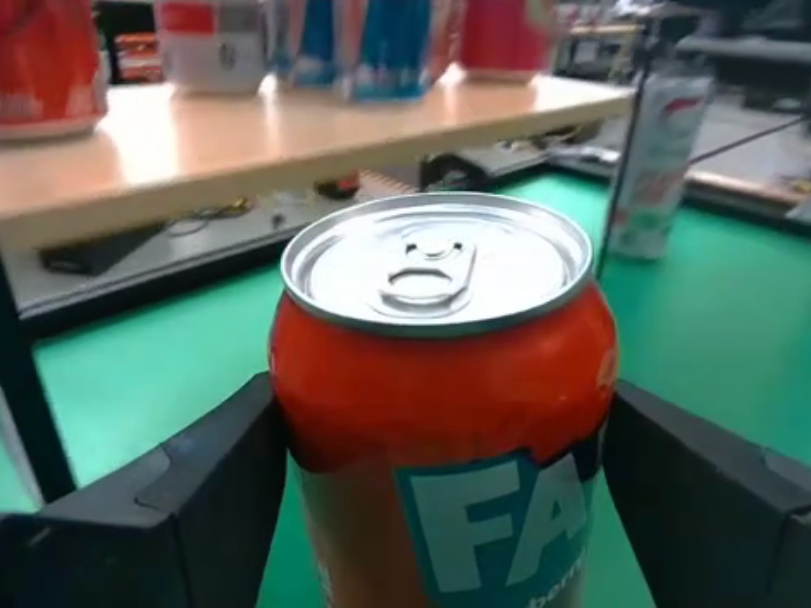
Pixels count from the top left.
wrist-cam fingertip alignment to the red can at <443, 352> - 0.3 cm left, 2.3 cm up
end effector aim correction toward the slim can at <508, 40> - 6.7 cm right, 9.4 cm up
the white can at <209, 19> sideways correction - 10.7 cm left
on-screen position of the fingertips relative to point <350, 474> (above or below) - above
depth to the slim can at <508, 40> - 37.6 cm
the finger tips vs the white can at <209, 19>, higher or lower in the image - lower
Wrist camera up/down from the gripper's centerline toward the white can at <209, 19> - up
